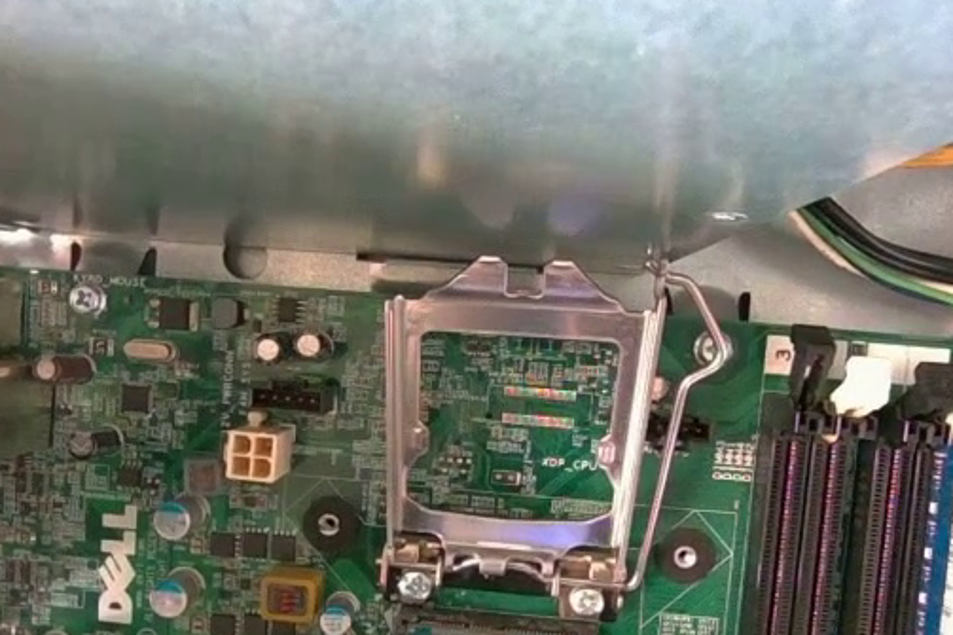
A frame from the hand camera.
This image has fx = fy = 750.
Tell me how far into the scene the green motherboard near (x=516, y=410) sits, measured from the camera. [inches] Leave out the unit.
6.2

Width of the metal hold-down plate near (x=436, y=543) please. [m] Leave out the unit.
0.047

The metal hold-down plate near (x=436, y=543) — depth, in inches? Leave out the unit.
6.1

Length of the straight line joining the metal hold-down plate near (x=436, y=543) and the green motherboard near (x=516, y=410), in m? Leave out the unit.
0.032

